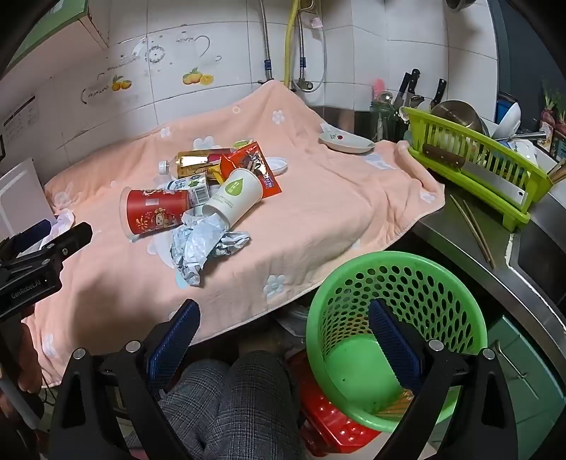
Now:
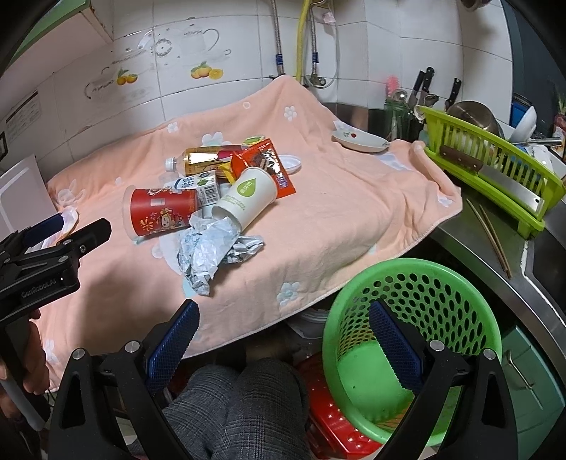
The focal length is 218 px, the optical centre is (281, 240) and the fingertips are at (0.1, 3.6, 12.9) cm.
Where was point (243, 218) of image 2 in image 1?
[231, 215]
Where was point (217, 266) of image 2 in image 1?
[206, 257]
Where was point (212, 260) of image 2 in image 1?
[202, 252]
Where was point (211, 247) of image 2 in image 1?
[201, 240]
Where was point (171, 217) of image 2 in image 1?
[164, 216]
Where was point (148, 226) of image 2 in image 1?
[143, 224]
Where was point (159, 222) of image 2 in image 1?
[153, 220]
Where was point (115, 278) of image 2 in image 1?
[112, 274]
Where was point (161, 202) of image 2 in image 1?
[155, 202]
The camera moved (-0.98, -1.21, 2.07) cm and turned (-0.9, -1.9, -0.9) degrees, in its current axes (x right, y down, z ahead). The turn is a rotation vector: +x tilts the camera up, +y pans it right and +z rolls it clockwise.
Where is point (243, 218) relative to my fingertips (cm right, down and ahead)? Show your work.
Match in image 1: (231, 215)
Lens distortion: small
Corrected for the turn = (231, 215) rotated by (0.9, 1.9, 0.9) degrees = (239, 211)
Parallax in y = 211 - 218 = -7 px, too small to triangulate
Depth ≈ 28.0 cm
Right of the camera = (x - centre x) × depth / focal length = (243 - 281) × 28.0 / 218 = -4.9 cm
Down from the camera = (y - centre y) × depth / focal length = (218 - 240) × 28.0 / 218 = -2.8 cm
From the fingertips = (right, down, depth) - fingertips = (-4.9, -2.8, 28.0) - (0.1, 3.6, 12.9) = (-5.0, -6.4, 15.1) cm
Would closing now pinch that exact spot? no
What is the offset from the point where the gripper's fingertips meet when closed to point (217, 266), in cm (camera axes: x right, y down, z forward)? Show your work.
Match in image 1: (206, 257)
Lens distortion: small
Corrected for the turn = (206, 257) rotated by (0.9, 1.9, 0.9) degrees = (214, 252)
Parallax in y = 252 - 266 = -14 px
Pixels from centre = 252 - 240 = 12 px
Depth = (focal length × move down - pixels from centre × move ahead) / parallax = (218 × (-1.21) - 12 × 2.07) / (-14) = (-263.78 - 24.84) / (-14) = -288.62 / (-14) = 20.6 cm
Right of the camera ≈ -6.3 cm
Down from the camera ≈ 2.5 cm
From the fingertips = (right, down, depth) - fingertips = (-6.3, 2.5, 20.6) - (0.1, 3.6, 12.9) = (-6.4, -1.1, 7.7) cm
Would closing now pinch that exact spot? no
